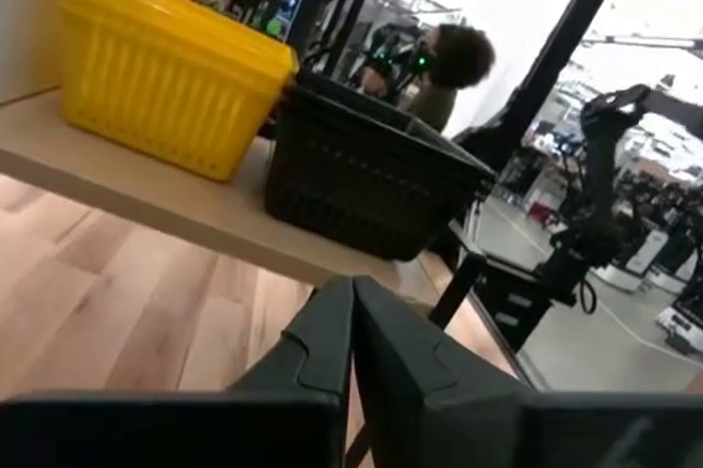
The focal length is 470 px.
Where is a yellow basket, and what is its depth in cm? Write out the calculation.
Pixel: (166, 75)
Endpoints: (57, 31), (268, 117)
Size in pixels = √((268 − 57)² + (117 − 31)²) = 228 px
Physical size ≈ 11.1 cm
Distance from the camera = focal length × physical size / size in pixels = 470 × 11.1 / 228 = 22.9 cm
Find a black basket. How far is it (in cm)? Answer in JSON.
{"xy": [371, 169], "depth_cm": 24.1}
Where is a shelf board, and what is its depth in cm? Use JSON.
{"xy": [137, 184], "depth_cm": 22.6}
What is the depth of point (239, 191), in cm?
27.2
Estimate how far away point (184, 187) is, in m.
0.246
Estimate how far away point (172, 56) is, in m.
0.230
